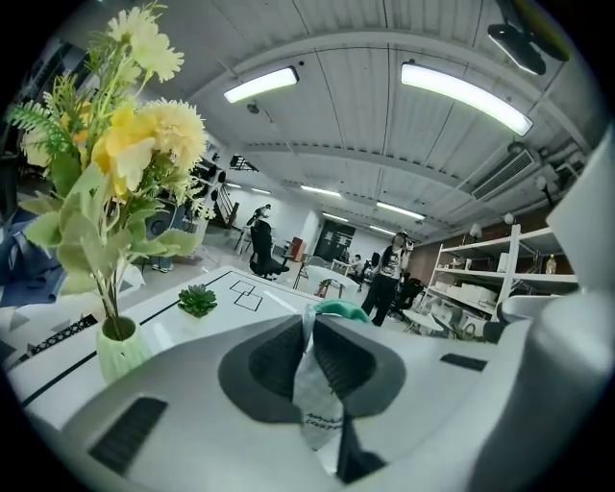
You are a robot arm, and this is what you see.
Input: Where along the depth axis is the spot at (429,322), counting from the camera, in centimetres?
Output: 118.0cm
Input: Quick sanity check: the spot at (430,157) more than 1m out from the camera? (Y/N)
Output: Y
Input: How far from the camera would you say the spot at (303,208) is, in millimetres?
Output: 4399mm
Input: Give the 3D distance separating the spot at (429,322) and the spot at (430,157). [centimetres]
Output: 229.9cm
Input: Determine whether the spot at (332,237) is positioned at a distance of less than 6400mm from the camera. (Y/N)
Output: Y
